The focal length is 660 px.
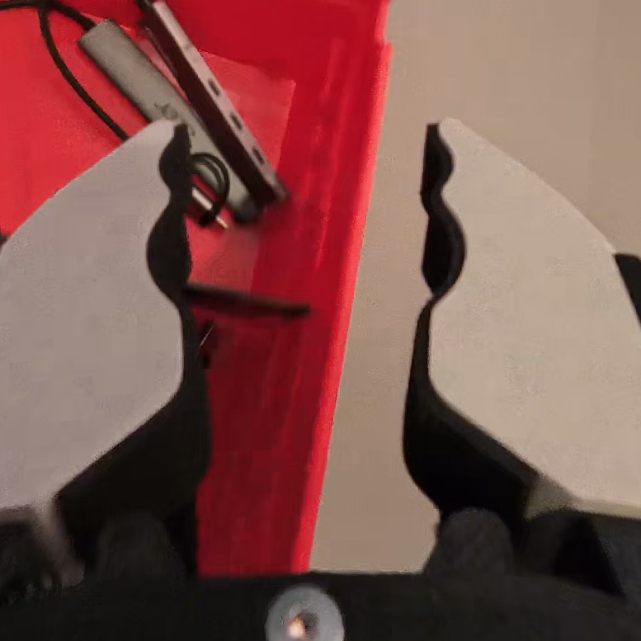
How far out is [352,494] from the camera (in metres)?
0.34

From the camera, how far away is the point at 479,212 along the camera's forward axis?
0.329 feet

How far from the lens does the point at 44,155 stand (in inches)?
11.76

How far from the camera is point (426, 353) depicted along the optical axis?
0.266 feet

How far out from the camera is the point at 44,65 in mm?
299

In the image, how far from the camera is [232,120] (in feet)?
0.98
